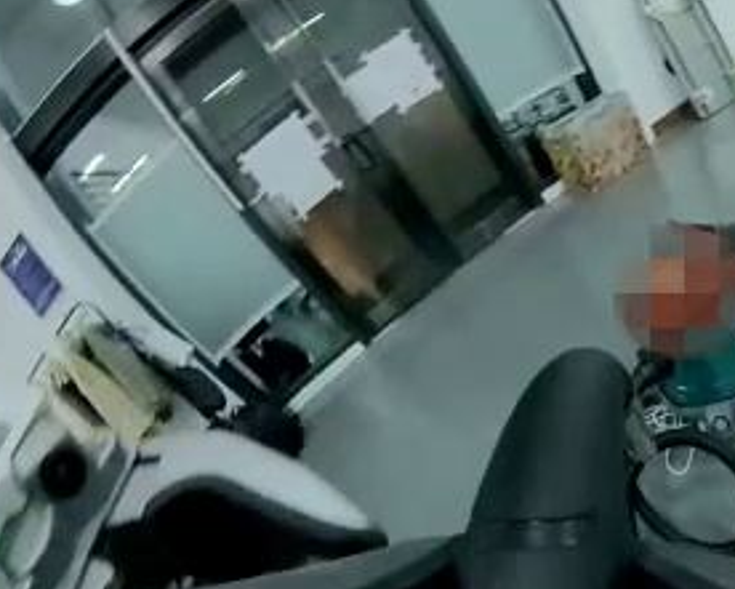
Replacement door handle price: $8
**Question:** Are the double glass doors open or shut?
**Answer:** Shut

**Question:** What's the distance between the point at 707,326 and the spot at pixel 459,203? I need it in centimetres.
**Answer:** 242 cm

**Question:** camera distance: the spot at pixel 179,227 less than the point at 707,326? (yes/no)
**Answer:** no

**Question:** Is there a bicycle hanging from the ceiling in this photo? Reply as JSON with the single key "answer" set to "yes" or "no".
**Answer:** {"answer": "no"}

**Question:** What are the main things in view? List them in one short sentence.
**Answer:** In view are glass double doors with white paper on them, a patterned box, a purple sign on the wall, a grey floor and dark gripper parts.

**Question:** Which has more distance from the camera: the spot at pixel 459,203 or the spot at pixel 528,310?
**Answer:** the spot at pixel 459,203

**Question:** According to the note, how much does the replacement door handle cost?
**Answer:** $8

